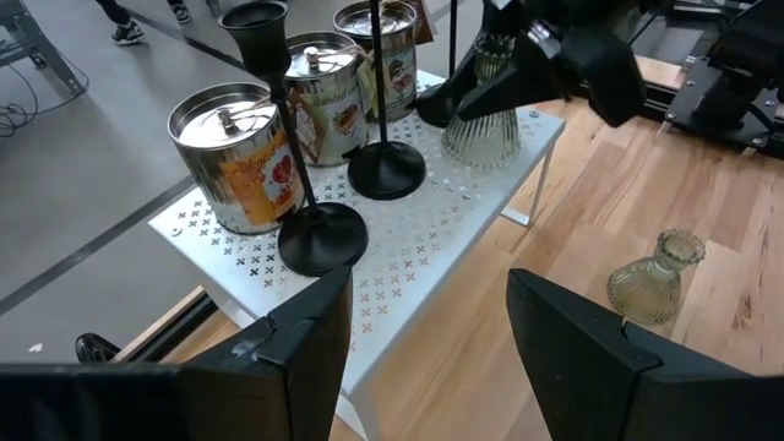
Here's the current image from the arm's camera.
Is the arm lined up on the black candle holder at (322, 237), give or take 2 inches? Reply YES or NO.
NO.
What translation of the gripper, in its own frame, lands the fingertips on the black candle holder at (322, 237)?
Left by 2.5 inches, down by 2.1 inches, forward by 6.8 inches.
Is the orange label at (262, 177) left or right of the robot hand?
left
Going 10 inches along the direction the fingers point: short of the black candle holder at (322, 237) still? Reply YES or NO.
NO.
